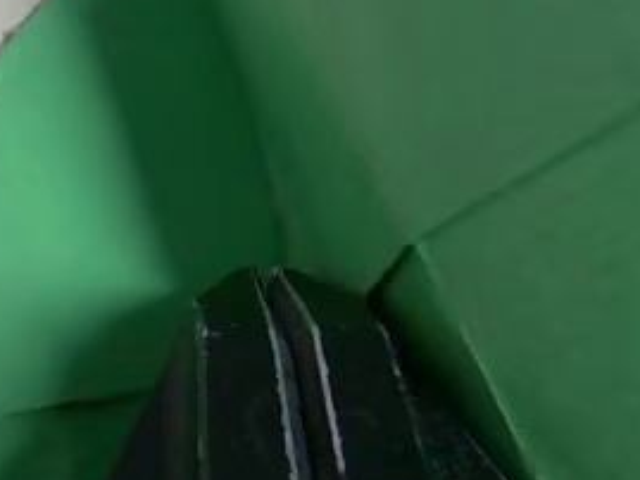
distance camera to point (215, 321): 8 cm.
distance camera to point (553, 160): 7 cm.
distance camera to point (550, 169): 7 cm.
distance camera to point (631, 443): 7 cm.
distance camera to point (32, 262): 9 cm.
